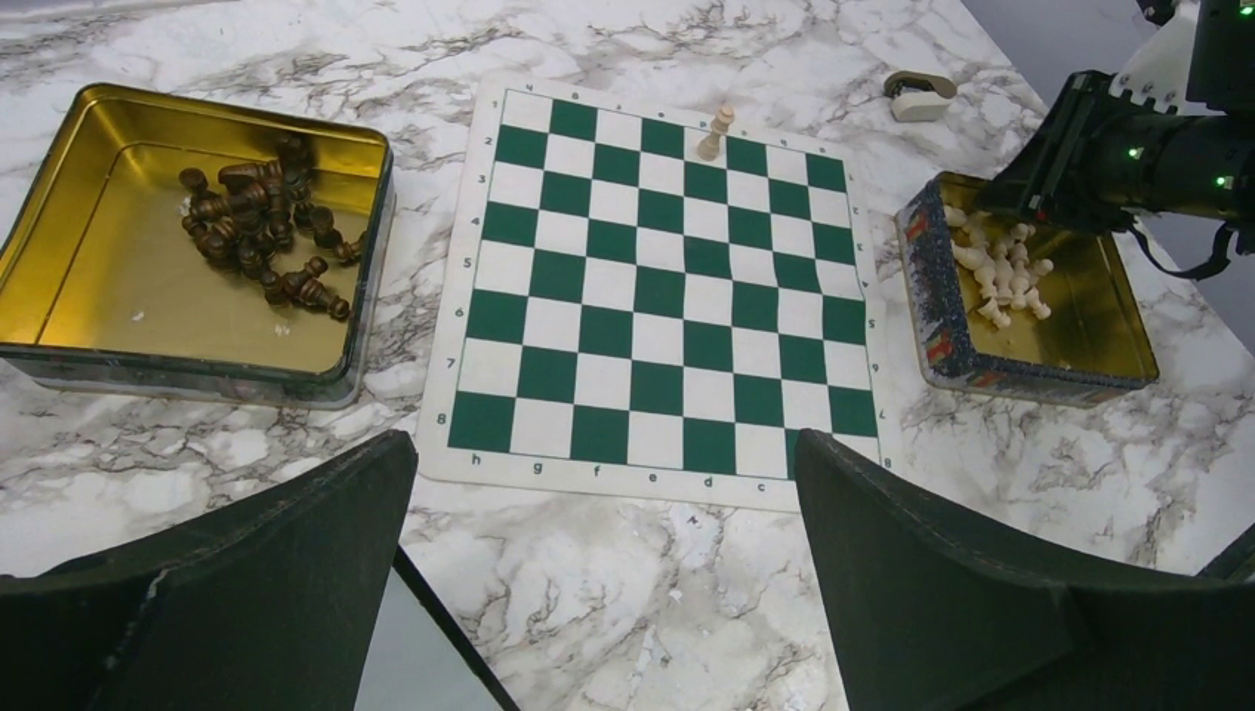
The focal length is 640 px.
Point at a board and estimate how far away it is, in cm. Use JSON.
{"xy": [660, 336], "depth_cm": 45.2}
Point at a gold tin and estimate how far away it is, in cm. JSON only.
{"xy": [123, 319], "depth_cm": 36.6}
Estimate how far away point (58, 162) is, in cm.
35.9
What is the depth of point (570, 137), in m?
0.505
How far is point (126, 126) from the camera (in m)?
0.391
